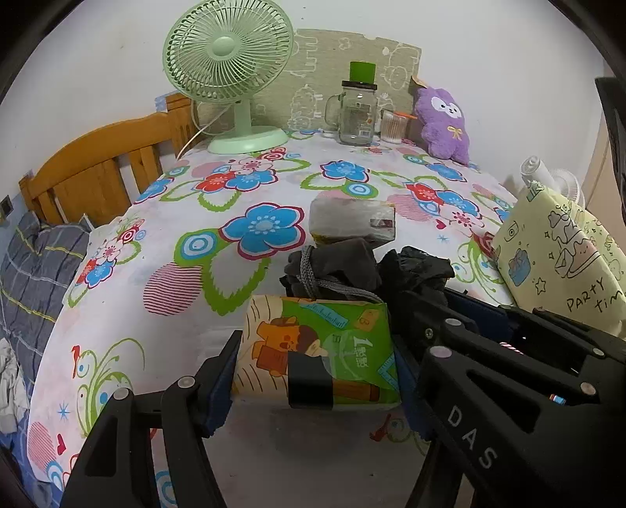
Question: depth of pixel <164, 222>
Options: 12 centimeters | 23 centimeters | 6 centimeters
Answer: 23 centimeters

Question: How far is pixel <266, 70> from me, looking through this camera?
Options: 13 centimeters | 28 centimeters | 59 centimeters | 124 centimeters
Answer: 28 centimeters

Question: Please report the distance between the lens and pixel <259, 70>.
Options: 58 centimeters | 261 centimeters | 123 centimeters | 27 centimeters
Answer: 27 centimeters

Question: What distance is pixel <227, 444> from the camera at?
Options: 10 centimeters | 29 centimeters | 20 centimeters | 14 centimeters
Answer: 10 centimeters

Question: Does pixel <234, 89> appear closer to the camera than pixel <519, 238> in this picture?
Options: Yes | No
Answer: No

Question: Is pixel <202, 212> less than 13 centimeters out from the lens?
Options: Yes | No
Answer: No

Question: Next, the distance between pixel <202, 212> and pixel <234, 89>.
Options: 72 centimeters | 23 centimeters | 50 centimeters | 34 centimeters
Answer: 23 centimeters

